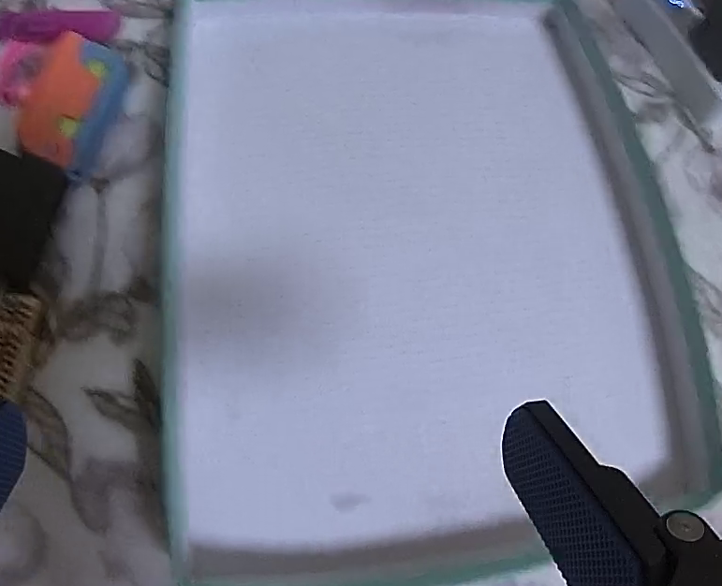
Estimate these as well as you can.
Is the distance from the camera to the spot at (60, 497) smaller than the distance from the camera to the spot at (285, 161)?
yep
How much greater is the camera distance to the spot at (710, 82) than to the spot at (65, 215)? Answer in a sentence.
Taking the spot at (65, 215) as the reference, the spot at (710, 82) is farther away by 2.2 inches.
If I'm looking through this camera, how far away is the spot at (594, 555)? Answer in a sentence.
The depth at the spot at (594, 555) is 3.2 inches.
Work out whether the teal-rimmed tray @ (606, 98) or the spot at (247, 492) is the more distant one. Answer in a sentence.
When the teal-rimmed tray @ (606, 98) and the spot at (247, 492) are compared by camera distance, the farther is the teal-rimmed tray @ (606, 98).
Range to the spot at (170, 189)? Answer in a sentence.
The camera sees the spot at (170, 189) at a depth of 8.8 inches.
